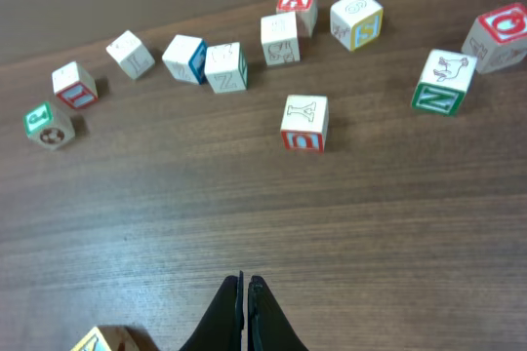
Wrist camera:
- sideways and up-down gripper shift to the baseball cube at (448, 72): 13.6 cm to the right, then 4.6 cm up
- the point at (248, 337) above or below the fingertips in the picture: below
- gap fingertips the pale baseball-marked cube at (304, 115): 15.9 cm
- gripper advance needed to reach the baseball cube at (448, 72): 15.1 cm
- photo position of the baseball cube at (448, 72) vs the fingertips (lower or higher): higher
